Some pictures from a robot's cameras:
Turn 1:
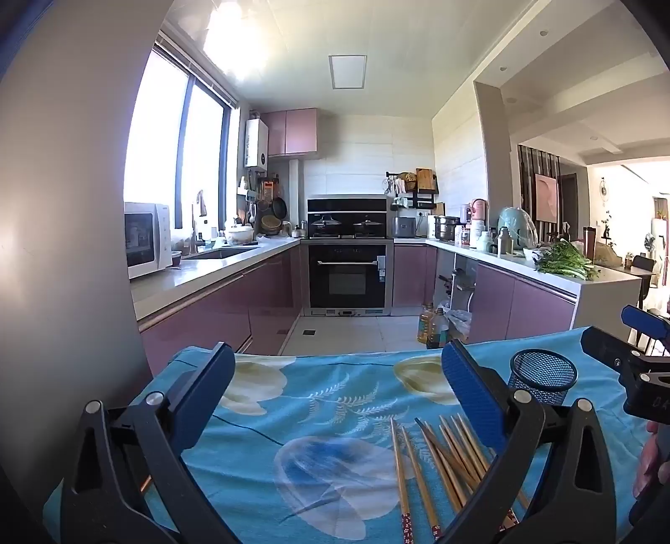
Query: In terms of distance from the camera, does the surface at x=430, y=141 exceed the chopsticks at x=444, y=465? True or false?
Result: True
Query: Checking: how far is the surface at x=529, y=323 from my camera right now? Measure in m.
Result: 0.85
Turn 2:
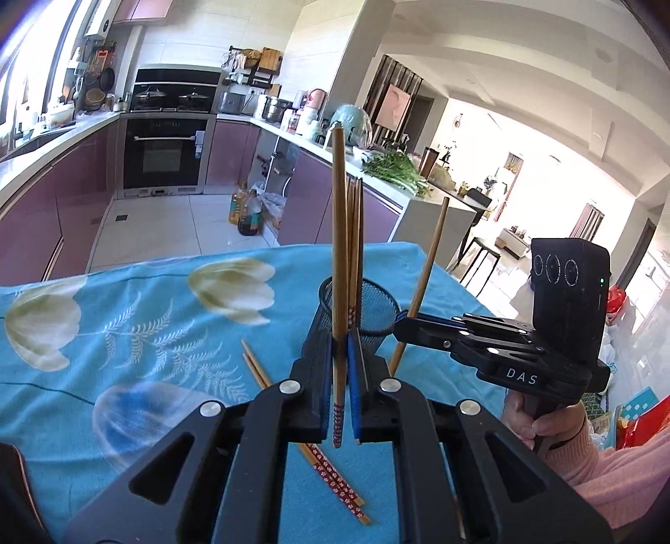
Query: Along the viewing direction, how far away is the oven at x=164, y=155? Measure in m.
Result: 1.70
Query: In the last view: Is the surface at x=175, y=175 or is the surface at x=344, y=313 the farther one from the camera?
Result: surface at x=175, y=175
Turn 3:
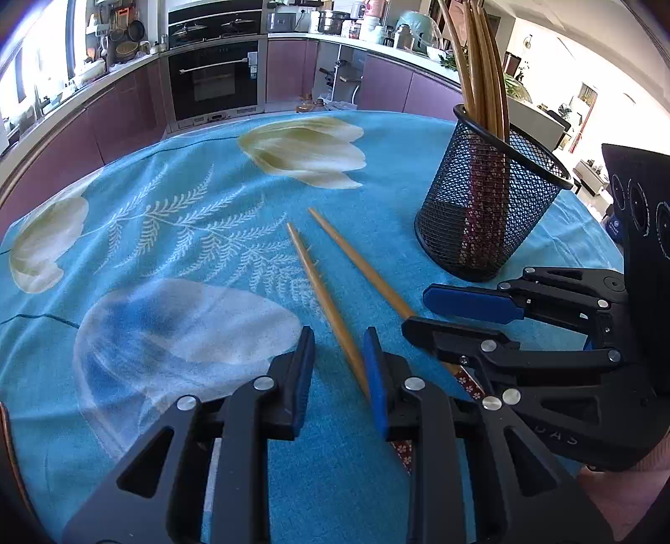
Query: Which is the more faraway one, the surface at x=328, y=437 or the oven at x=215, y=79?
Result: oven at x=215, y=79
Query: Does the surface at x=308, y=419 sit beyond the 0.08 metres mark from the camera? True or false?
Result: True
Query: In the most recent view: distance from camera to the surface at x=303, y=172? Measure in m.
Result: 0.21
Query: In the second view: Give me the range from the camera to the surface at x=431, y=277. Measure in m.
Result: 0.57
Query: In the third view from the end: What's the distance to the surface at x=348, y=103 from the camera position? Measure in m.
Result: 2.41
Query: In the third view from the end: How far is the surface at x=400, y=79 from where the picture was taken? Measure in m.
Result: 1.81
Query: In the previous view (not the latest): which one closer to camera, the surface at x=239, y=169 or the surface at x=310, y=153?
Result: surface at x=310, y=153
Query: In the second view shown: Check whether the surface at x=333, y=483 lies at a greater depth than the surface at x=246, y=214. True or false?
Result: False
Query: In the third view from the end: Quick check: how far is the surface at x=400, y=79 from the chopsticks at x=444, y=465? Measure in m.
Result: 2.56
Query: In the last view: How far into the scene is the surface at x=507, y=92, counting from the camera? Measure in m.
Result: 0.54
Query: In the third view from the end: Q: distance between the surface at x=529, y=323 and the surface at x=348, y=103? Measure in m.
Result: 2.67
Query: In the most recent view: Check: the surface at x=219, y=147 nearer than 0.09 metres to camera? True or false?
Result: False
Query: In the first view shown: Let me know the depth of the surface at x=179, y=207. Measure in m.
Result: 1.52
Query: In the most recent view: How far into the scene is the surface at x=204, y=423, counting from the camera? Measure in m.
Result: 0.06
